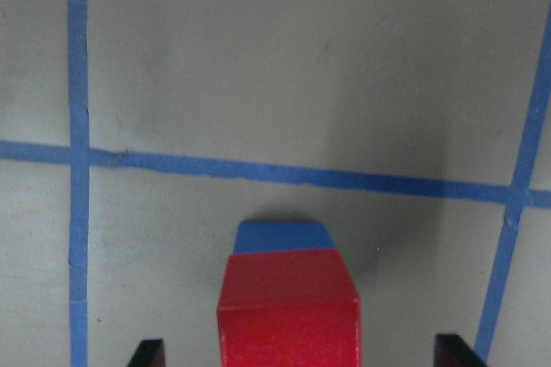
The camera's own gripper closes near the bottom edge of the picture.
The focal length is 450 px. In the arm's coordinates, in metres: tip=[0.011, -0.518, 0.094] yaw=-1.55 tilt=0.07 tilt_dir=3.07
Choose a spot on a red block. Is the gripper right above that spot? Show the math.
Red block: at (288, 309)
Spot straight below the gripper: (297, 349)
Error right in the image ≈ -0.004 m
Error up in the image ≈ 0.017 m
Image right, in the arm's axes = (cos(yaw), sin(yaw)) = (cos(-1.55), sin(-1.55)) = (0.021, -1.000)
Image up, in the arm's axes = (-sin(yaw), cos(yaw)) = (1.000, 0.021)
Move = error right · image right + error up · image up = -0.004 · (0.021, -1.000) + 0.017 · (1.000, 0.021) = (0.017, 0.004) m
New position = tip + move = (0.011, -0.518) + (0.017, 0.004) = (0.028, -0.514) m
Distance to move = √(0.017² + 0.004²) = 0.017 m
Lined up (within 0.02 m)? 0.017 < 0.02, so yes
